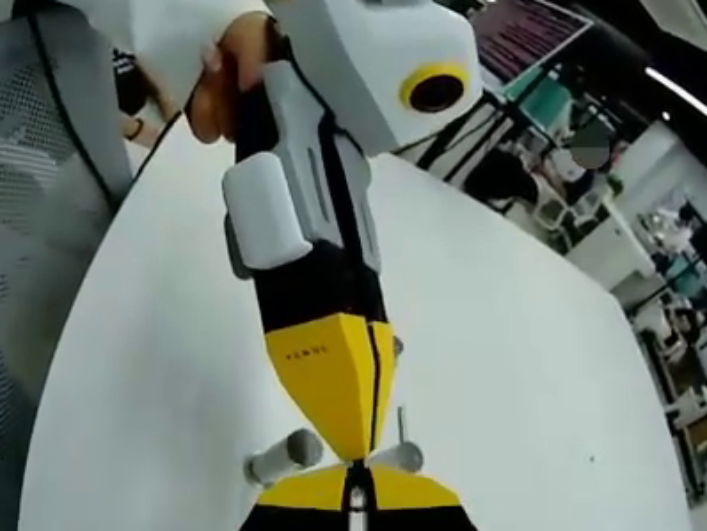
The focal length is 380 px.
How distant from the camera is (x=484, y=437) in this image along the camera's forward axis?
0.311 meters

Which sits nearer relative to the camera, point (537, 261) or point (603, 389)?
point (603, 389)

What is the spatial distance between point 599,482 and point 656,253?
424.4 centimetres

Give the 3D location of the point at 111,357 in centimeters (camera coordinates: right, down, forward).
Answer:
(-14.8, 5.3, 19.1)

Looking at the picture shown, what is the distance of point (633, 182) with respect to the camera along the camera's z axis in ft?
14.000

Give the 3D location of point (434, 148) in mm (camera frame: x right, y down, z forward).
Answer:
(196, -286, 873)

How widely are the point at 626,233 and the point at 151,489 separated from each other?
3.648 metres

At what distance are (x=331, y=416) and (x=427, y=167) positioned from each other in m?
0.887

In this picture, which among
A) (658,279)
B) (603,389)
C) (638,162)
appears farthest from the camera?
(638,162)

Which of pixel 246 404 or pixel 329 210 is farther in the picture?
pixel 246 404

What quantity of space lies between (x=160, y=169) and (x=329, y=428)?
0.308 m

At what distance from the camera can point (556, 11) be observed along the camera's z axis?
52.4 cm

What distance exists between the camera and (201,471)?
17.9 cm

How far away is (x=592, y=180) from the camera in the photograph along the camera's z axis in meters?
2.139

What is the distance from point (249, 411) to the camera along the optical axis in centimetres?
22.0

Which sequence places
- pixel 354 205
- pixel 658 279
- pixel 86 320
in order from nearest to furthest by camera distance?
pixel 354 205
pixel 86 320
pixel 658 279

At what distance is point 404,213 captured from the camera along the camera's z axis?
0.491 meters

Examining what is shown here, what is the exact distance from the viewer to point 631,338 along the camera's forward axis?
82.2 centimetres

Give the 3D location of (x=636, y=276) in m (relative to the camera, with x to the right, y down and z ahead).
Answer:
(2.854, 0.029, 3.027)

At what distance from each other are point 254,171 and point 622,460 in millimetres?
657

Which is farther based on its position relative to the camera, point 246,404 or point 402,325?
point 402,325

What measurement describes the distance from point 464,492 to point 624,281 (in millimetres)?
3895

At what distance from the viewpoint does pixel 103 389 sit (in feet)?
0.579
